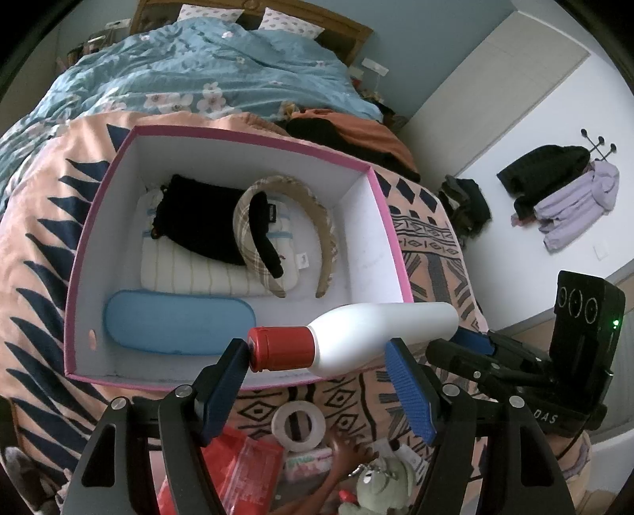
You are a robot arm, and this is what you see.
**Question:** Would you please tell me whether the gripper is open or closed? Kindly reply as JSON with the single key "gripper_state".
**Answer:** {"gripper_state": "open"}

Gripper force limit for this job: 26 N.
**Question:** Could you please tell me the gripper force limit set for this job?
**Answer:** 26 N

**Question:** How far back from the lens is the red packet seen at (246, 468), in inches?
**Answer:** 6.1 inches

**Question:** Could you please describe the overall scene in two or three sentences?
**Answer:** This is a bedroom seen from above a patterned, peach-coloured cloth, with a bed in blue bedding behind it and clothes hanging on the wall to the right. An open box with pink edges holds several personal items, and other small things lie in front of it. Two dark gripper arms with blue pads reach in from the bottom of the view.

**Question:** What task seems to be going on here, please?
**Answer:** Packing or unpacking a box

